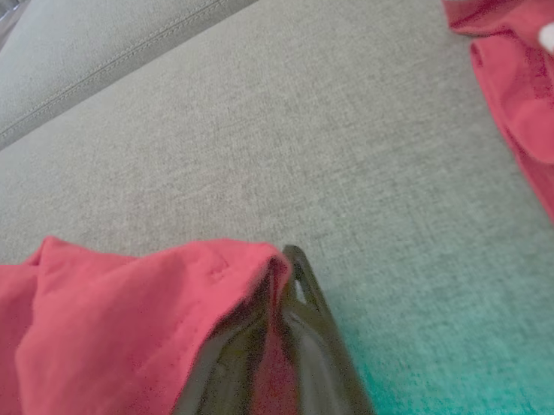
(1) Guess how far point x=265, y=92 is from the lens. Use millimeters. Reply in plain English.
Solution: I'd say 177 mm.
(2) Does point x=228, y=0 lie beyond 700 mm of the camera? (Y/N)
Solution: N
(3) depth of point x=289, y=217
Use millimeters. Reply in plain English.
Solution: 129 mm.
